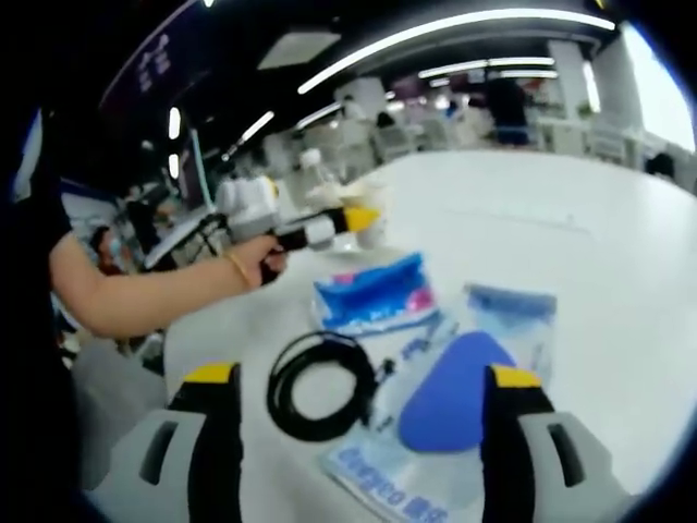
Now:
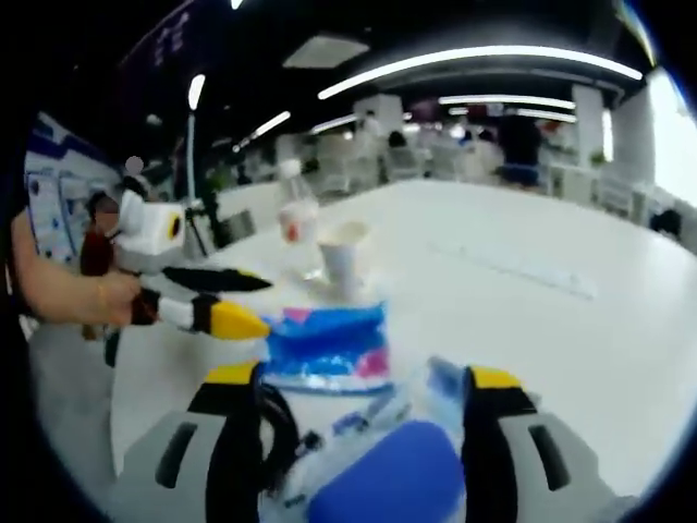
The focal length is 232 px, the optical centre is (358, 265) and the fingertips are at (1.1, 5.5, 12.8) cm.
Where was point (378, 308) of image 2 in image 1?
[415, 255]
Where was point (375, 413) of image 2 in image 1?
[432, 334]
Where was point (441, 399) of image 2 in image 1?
[481, 313]
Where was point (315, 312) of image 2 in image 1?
[360, 271]
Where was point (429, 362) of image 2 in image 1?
[465, 288]
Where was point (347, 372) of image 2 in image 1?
[399, 310]
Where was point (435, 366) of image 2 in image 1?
[471, 290]
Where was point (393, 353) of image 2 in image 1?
[434, 288]
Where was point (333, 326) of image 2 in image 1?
[379, 277]
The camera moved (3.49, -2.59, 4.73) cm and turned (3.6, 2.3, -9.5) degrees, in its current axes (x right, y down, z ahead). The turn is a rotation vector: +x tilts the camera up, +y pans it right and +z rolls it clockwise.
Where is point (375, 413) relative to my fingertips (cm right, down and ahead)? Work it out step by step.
In image 1: (432, 334)
Lens distortion: too large to triangulate
Depth by eye ≈ 14.6 cm
Right of the camera ≈ 1.2 cm
Down from the camera ≈ 10.9 cm
From the fingertips = (right, down, depth) - fingertips = (1.2, 10.9, 14.6) - (1.1, 5.5, 12.8) = (0.1, 5.4, 1.8) cm
Between the fingers? no
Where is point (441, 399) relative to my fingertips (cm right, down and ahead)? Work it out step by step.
In image 1: (481, 313)
Lens distortion: too large to triangulate
Depth by eye ≈ 14.4 cm
Right of the camera ≈ 6.2 cm
Down from the camera ≈ 9.9 cm
From the fingertips = (right, down, depth) - fingertips = (6.2, 9.9, 14.4) - (1.1, 5.5, 12.8) = (5.1, 4.4, 1.6) cm
Between the fingers? no
